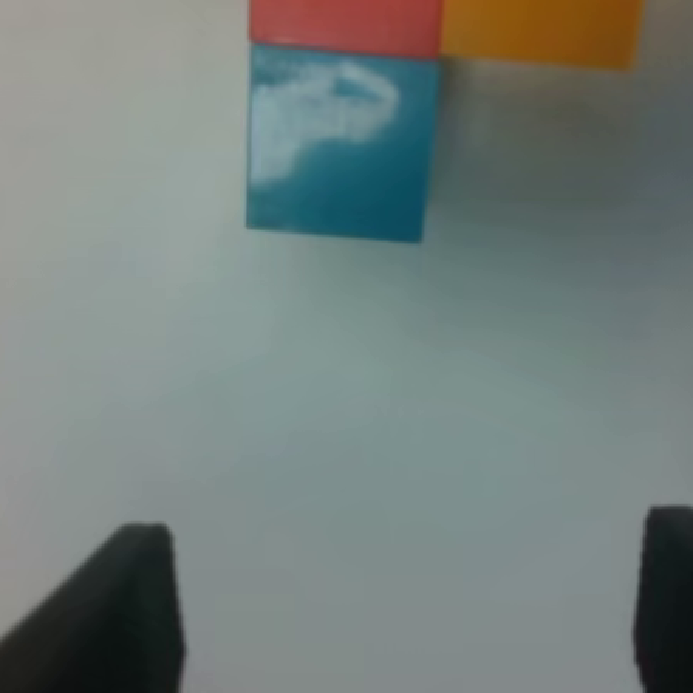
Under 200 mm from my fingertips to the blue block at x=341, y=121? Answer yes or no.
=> Yes
